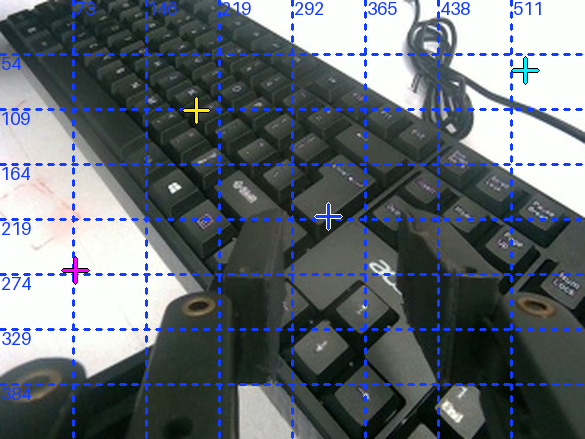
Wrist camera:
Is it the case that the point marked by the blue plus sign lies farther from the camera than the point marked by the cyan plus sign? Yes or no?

no

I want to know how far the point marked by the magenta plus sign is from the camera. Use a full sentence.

The point marked by the magenta plus sign is at a depth of 17.1 cm.

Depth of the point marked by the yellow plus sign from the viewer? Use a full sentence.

The range from the camera to the point marked by the yellow plus sign is 20.3 cm.

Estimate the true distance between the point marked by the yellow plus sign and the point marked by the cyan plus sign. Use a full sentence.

Going straight from the point marked by the yellow plus sign to the point marked by the cyan plus sign covers 20.5 cm.

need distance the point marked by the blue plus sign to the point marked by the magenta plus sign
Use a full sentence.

The point marked by the blue plus sign and the point marked by the magenta plus sign are 10.9 cm apart.

